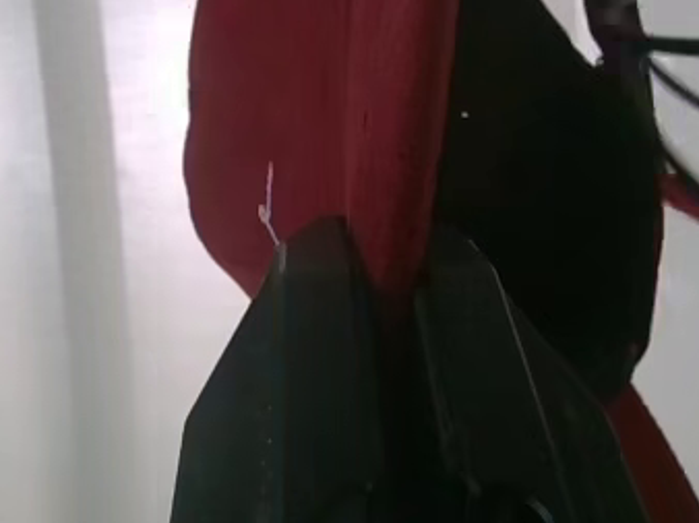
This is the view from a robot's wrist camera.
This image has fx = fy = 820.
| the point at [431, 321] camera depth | 2.9 inches |
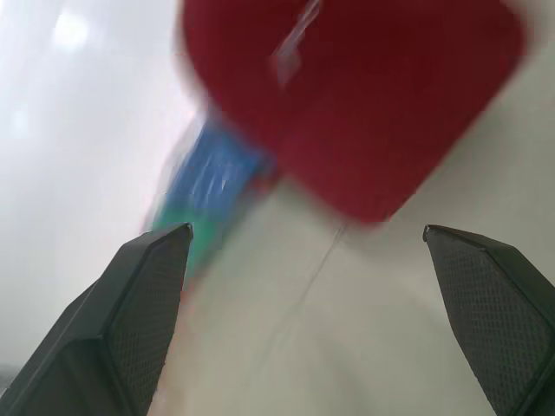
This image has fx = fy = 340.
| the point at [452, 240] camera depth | 3.5 inches |
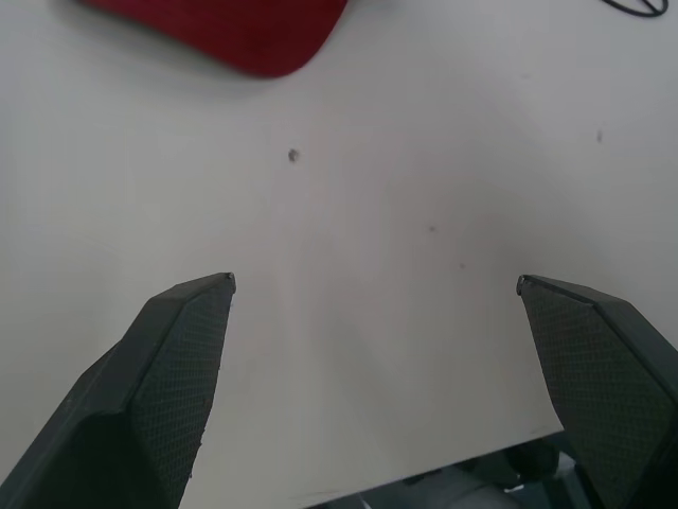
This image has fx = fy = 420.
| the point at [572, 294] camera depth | 3.2 inches |
